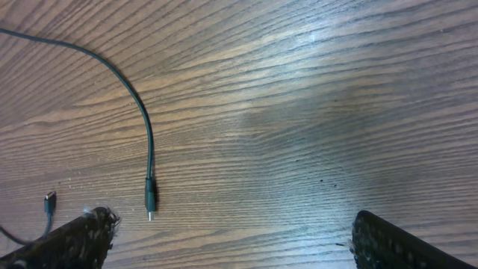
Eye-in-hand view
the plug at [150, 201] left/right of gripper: left
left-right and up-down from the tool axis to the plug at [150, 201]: left: 9.2 centimeters and down: 10.1 centimeters
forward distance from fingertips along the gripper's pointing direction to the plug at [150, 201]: 13.1 centimeters
